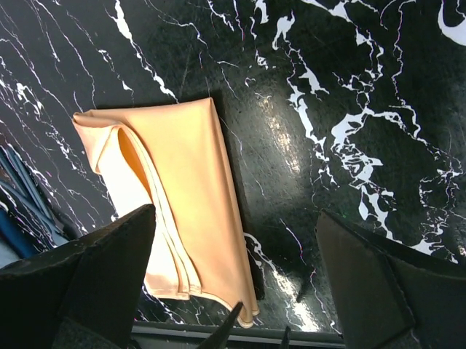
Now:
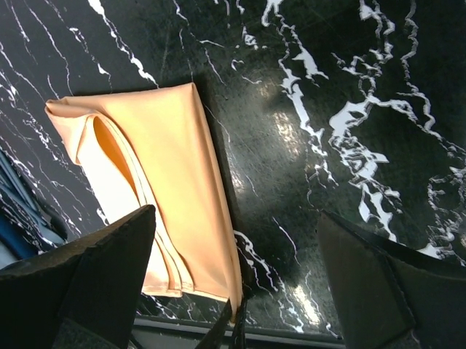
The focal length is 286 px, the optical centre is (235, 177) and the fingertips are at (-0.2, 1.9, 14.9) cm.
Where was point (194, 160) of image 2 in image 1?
[208, 167]
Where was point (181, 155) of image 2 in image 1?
[196, 162]
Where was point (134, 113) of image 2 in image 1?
[155, 125]
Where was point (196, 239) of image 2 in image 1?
[207, 242]
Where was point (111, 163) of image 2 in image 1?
[131, 171]
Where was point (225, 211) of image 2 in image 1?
[236, 215]
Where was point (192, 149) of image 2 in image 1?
[207, 157]
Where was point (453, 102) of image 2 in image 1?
[436, 113]
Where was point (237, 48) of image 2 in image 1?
[250, 68]
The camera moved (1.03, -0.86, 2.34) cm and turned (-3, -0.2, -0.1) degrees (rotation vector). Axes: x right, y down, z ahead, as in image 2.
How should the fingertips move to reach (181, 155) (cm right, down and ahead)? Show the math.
In image 1: (196, 162)
Lens distortion: small
Without the rotation = (196, 162) rotated by (3, 0.2, 0.1) degrees = (197, 147)
Parallax in x = 197 − 181 = 16 px
Pixels from centre = 197 − 235 = -38 px
Depth = (focal length × move right − pixels from centre × move ahead) ÷ parallax = (286 × 1.03 − (-38) × 2.34) ÷ 16 = (294.58 − (-88.92)) ÷ 16 = 383.5 ÷ 16 = 24.0 cm
Right of the camera = (x − centre x) × depth ÷ focal length = (181 − 235) × 24.0 ÷ 286 = -4.5 cm
Down from the camera = (y − centre y) × depth ÷ focal length = (155 − 177) × 24.0 ÷ 286 = -1.8 cm
From the fingertips = (right, down, depth) − fingertips = (-4.5, -1.8, 24.0) − (-0.2, 1.9, 14.9) = (-4.3, -3.7, 9.1) cm
If I closed now, would that point be between the fingertips? no
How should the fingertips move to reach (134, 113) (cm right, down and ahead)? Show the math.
In image 1: (155, 125)
Lens distortion: small
Without the rotation = (155, 125) rotated by (3, 0.2, 0.1) degrees = (155, 109)
Parallax in x = 155 − 134 = 21 px
Pixels from centre = 155 − 235 = -80 px
Depth = (focal length × move right − pixels from centre × move ahead) ÷ parallax = (286 × 1.03 − (-80) × 2.34) ÷ 21 = (294.58 − (-187.2)) ÷ 21 = 481.78 ÷ 21 = 22.9 cm
Right of the camera = (x − centre x) × depth ÷ focal length = (134 − 235) × 22.9 ÷ 286 = -8.1 cm
Down from the camera = (y − centre y) × depth ÷ focal length = (113 − 177) × 22.9 ÷ 286 = -5.1 cm
From the fingertips = (right, down, depth) − fingertips = (-8.1, -5.1, 22.9) − (-0.2, 1.9, 14.9) = (-7.9, -7.0, 8.0) cm
If I closed now, would that point be between the fingertips? no
